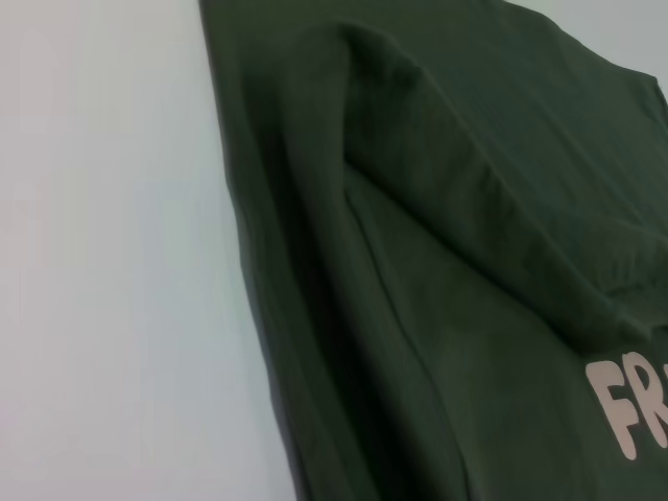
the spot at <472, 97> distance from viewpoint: 0.375 meters
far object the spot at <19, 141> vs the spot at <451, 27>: the spot at <451, 27>
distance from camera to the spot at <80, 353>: 0.168 meters
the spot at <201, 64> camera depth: 0.256 meters
